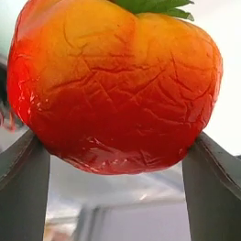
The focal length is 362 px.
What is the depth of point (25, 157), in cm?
10.4
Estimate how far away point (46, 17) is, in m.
0.106
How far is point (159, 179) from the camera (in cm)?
41.7
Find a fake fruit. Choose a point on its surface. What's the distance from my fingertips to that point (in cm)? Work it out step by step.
Where the fingertips would meet: pixel (116, 124), depth ≈ 14.9 cm
Fake fruit: pixel (113, 86), depth ≈ 10.2 cm
Forward = object depth - fingertip depth = 10.2 - 14.9 = -4.7 cm
Right of the fingertips ≈ 0.0 cm
Down from the fingertips ≈ -1.6 cm
Straight-line distance = sqrt(forward^2 + right^2 + down^2) = sqrt((-4.7)^2 + 0.0^2 + (-1.6)^2) = 5.0 cm
